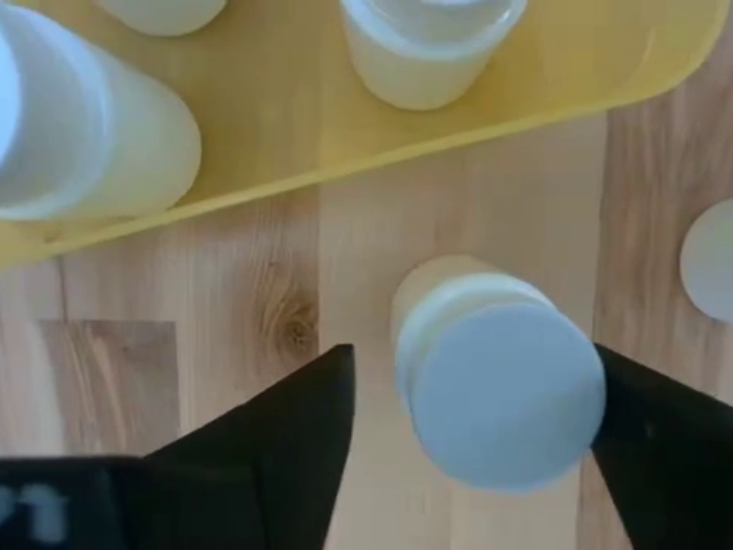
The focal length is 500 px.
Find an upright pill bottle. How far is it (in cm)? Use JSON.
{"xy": [497, 375], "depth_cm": 8.6}
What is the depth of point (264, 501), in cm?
6.2
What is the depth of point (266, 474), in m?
0.06
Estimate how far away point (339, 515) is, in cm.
16.3
